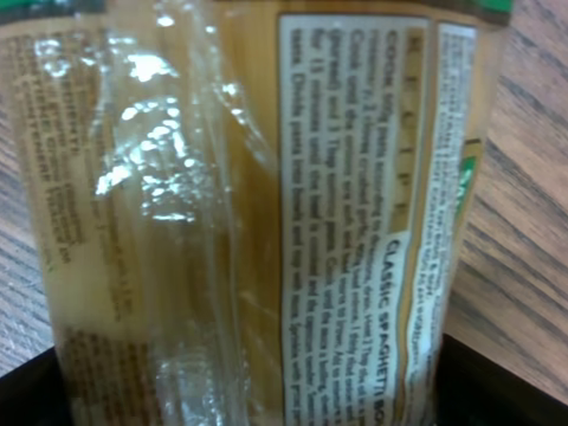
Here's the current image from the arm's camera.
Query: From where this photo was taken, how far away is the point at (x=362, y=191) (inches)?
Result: 2.4 inches.
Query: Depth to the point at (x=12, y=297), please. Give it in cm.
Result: 9.0 centimetres.
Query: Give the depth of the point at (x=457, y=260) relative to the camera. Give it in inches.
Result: 3.6 inches.
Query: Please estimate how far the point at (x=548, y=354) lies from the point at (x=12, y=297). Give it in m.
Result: 0.136 metres.
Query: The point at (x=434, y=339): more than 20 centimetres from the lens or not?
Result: No.
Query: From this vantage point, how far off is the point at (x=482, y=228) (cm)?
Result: 9.0 centimetres.
